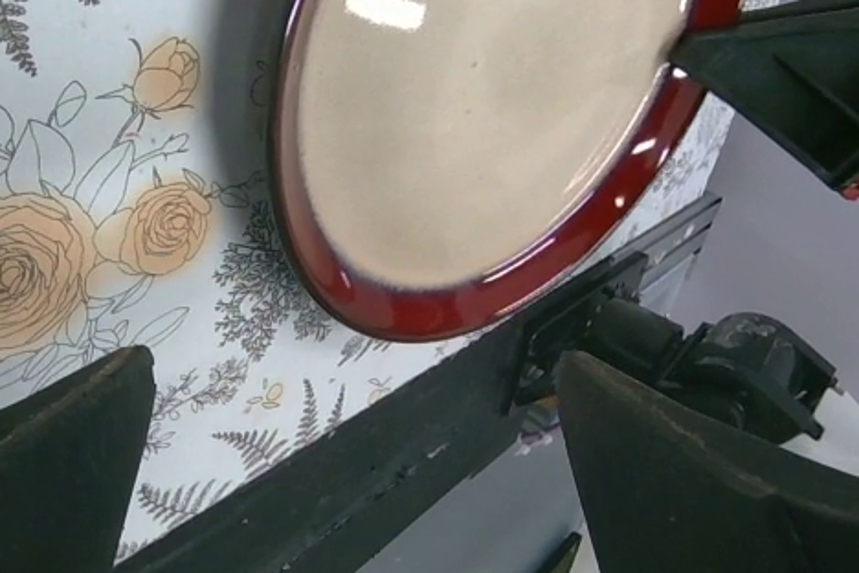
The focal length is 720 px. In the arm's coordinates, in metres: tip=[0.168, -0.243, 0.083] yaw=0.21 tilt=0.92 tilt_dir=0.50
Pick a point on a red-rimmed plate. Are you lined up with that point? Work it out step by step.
Red-rimmed plate: at (377, 309)
Where the gripper would land if lowered straight down: (145, 248)
Offset right in the image ≈ 0.069 m
Offset up in the image ≈ -0.052 m
Image right, in the arm's axes = (cos(yaw), sin(yaw)) = (cos(0.21), sin(0.21)) = (0.978, 0.208)
Image up, in the arm's axes = (-sin(yaw), cos(yaw)) = (-0.208, 0.978)
Move = offset right * image right + offset up * image up = 0.069 * (0.978, 0.208) + (-0.052) * (-0.208, 0.978) = (0.078, -0.037) m
Target = tip + move = (0.168, -0.243) + (0.078, -0.037) = (0.246, -0.280) m
Length of the move = sqrt(0.078^2 + (-0.037)^2) = 0.086 m
Lined up (within 0.02 m)? 0.086 >= 0.02, so no
